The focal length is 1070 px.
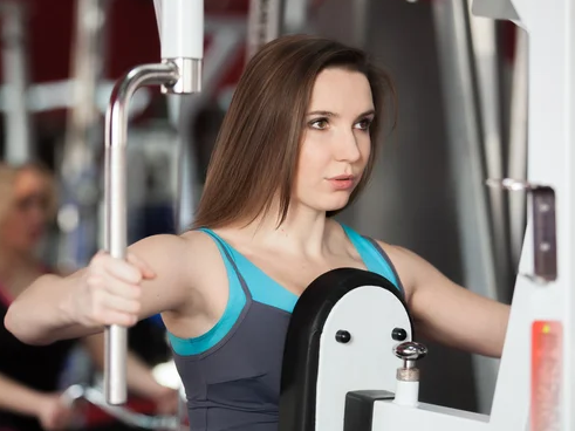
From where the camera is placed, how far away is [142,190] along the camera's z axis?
585 cm

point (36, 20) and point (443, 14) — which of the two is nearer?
point (443, 14)

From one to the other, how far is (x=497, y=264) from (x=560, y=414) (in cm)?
137

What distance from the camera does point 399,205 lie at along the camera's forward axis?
7.99ft

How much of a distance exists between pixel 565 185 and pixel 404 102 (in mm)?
1315

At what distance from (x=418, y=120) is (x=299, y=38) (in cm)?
90

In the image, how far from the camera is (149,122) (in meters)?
6.60

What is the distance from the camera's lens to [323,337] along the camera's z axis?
150cm

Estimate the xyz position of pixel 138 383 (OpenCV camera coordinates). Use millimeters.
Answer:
(-469, 531, 3397)

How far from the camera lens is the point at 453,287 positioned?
1814mm

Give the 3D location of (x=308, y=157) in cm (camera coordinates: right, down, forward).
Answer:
(3, -9, 162)

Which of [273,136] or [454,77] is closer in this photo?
[273,136]

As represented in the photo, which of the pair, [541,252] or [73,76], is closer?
[541,252]

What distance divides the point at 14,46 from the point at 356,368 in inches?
186

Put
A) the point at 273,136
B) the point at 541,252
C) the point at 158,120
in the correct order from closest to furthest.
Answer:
the point at 541,252 < the point at 273,136 < the point at 158,120

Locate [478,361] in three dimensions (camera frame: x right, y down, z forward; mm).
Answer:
(429, 328, 2410)

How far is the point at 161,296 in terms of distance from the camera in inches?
58.7

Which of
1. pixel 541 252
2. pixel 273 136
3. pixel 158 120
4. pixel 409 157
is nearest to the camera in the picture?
pixel 541 252

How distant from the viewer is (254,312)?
1561 mm

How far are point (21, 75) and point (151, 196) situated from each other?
0.96 metres

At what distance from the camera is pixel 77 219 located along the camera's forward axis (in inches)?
193

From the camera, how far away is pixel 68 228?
509cm

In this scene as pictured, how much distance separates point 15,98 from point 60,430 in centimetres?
327
